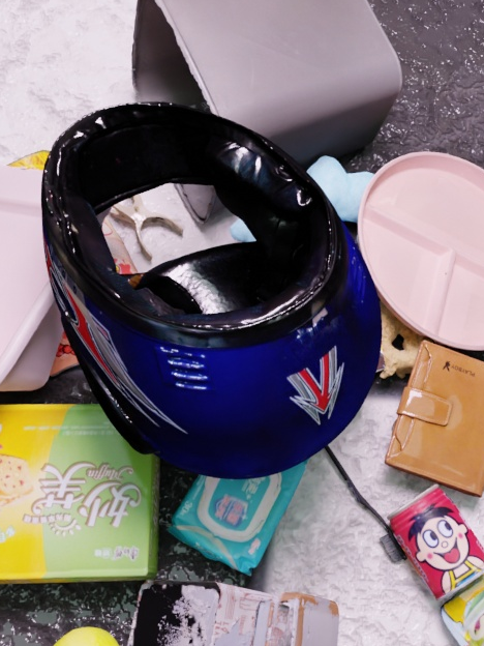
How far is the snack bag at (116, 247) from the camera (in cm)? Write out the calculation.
Edges: (33, 153), (76, 366)
Physical span ≈ 21.9 cm
Apparent span = √((76 − 33)² + (366 − 153)²) = 217 px
Focal length ≈ 950 px
Distance from the camera = focal length × physical span / apparent span = 950 × 21.9 / 217 = 95.9 cm
